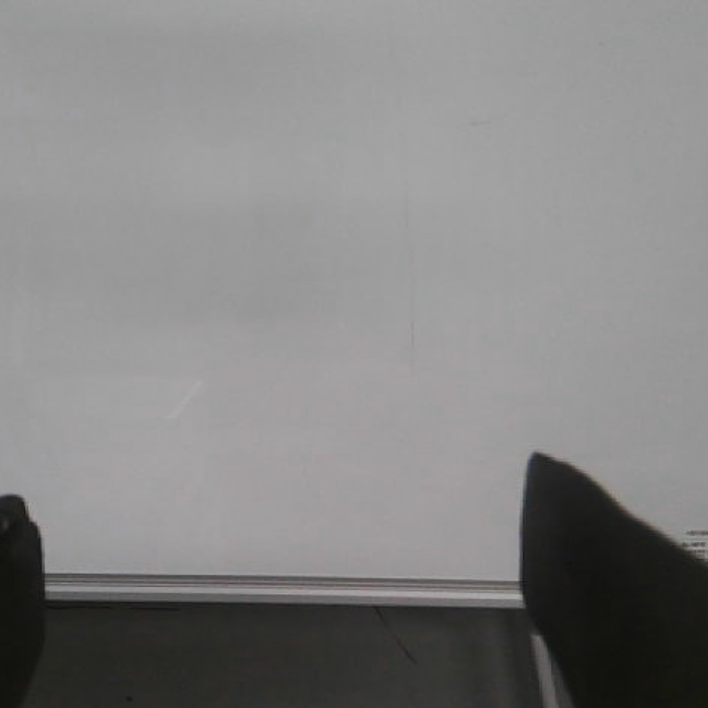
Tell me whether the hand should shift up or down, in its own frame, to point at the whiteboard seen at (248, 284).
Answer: down
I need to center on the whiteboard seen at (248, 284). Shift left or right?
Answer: left
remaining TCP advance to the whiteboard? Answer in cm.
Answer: 22.5cm
